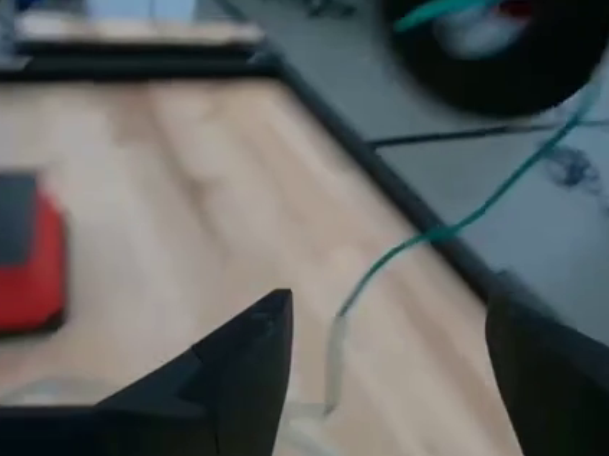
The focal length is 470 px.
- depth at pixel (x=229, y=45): 64.3 centimetres.
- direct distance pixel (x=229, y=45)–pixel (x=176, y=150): 24.2 centimetres.
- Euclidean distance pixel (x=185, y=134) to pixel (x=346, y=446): 35.0 centimetres.
